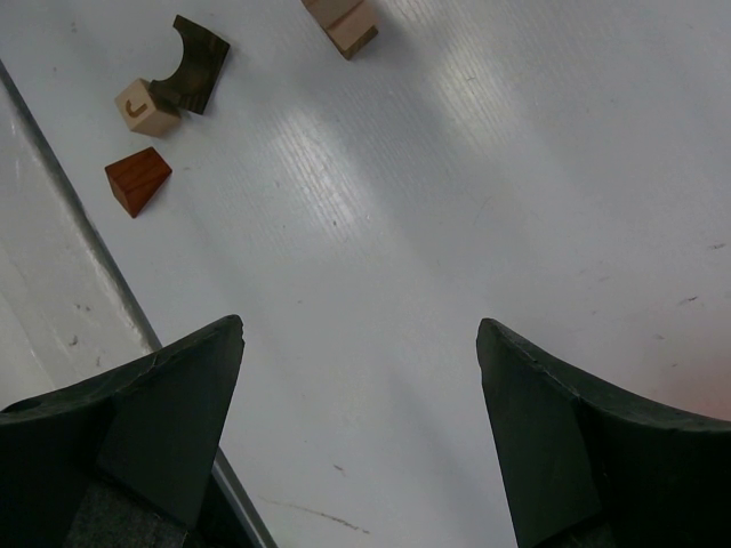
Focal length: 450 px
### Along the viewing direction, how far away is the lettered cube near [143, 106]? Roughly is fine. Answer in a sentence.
The range from the camera to the lettered cube near [143, 106] is 34 centimetres.

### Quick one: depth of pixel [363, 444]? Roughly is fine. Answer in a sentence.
The scene depth at pixel [363, 444] is 35 centimetres.

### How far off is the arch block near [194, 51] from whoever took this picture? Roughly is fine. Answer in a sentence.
Looking through the camera, the arch block near [194, 51] is about 33 centimetres away.

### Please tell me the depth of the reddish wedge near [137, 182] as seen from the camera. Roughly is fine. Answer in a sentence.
The reddish wedge near [137, 182] is at a depth of 36 centimetres.

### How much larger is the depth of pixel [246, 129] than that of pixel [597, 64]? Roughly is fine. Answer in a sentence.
Along the depth axis, pixel [246, 129] lies beyond pixel [597, 64] by 7 centimetres.

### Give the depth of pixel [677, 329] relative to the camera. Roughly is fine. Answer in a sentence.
From the viewpoint of this photo, pixel [677, 329] is 28 centimetres away.

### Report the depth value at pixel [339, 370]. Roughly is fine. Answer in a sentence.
The range from the camera to pixel [339, 370] is 35 centimetres.

